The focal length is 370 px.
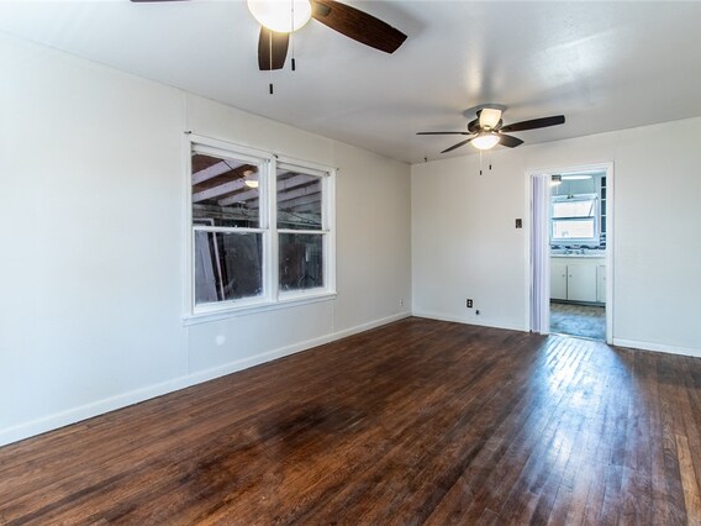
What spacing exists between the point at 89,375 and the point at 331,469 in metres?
2.02

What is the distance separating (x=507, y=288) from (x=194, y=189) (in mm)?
4286

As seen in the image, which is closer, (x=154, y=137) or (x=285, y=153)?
(x=154, y=137)

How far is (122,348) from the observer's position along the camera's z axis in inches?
119

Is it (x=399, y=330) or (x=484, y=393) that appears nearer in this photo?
(x=484, y=393)

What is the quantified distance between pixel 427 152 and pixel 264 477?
467 centimetres

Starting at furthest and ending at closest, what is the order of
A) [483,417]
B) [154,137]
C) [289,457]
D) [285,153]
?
[285,153] > [154,137] > [483,417] > [289,457]

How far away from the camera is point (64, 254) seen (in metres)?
2.73

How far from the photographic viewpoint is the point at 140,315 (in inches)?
123

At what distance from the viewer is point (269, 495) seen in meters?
1.92

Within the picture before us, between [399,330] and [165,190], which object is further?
[399,330]

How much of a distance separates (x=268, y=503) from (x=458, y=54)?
3.05 metres

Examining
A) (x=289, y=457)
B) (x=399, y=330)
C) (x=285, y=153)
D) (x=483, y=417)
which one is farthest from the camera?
(x=399, y=330)

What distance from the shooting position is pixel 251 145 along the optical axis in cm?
385

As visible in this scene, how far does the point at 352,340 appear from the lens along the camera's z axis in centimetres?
489

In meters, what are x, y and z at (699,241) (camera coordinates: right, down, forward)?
(3.86, -0.24, 3.89)

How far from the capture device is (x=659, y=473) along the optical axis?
1976 millimetres

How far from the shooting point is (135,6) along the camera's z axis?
2170mm

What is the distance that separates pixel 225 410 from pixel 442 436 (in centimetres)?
167

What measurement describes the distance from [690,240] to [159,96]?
5.59m

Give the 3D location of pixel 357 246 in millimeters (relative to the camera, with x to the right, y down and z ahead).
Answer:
(106, -236, 5219)

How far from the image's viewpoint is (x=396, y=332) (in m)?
5.20

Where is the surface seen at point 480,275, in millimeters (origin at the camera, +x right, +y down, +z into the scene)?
(2003, 199, 5540)
